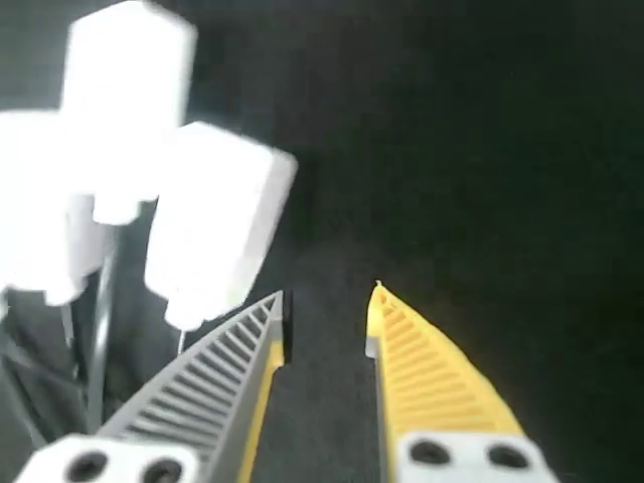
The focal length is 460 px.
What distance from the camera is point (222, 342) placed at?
106mm

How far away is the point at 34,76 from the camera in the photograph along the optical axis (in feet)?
0.516

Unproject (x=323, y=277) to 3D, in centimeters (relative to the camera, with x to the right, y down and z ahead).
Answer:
(0.4, 1.3, 14.7)

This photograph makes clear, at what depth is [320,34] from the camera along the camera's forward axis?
0.138 metres

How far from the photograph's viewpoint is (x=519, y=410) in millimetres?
141

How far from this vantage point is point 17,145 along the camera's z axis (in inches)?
5.11

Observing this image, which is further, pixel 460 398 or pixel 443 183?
pixel 443 183

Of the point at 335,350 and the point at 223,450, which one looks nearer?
the point at 223,450

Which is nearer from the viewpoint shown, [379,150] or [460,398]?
[460,398]

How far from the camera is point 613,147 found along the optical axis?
0.415ft

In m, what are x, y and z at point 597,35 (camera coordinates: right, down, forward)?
(0.077, -0.054, 0.124)

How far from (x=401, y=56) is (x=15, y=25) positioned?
0.131m

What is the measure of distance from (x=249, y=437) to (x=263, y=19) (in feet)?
0.383

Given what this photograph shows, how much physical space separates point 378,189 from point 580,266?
0.202 ft

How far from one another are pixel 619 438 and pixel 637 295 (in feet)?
0.145

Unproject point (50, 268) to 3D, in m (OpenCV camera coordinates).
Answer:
(-0.078, 0.010, 0.139)

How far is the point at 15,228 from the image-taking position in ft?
0.440

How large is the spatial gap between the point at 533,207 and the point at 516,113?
2.7 centimetres

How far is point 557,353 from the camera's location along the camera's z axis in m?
0.137

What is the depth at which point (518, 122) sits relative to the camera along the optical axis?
0.130 metres

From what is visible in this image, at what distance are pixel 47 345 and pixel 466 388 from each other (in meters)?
0.150
